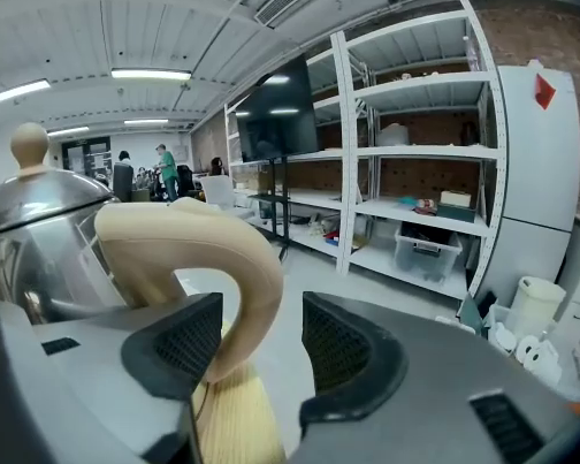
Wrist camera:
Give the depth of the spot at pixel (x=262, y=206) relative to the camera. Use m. The camera is 2.41 metres from the spot at pixel (x=262, y=206).
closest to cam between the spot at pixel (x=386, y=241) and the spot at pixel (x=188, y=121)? The spot at pixel (x=386, y=241).
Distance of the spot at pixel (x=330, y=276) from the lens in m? Depth: 1.52 metres.
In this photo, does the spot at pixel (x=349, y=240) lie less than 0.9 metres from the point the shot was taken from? nope
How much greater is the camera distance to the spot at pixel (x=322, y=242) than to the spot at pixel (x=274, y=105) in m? My estimate is 0.53 metres.
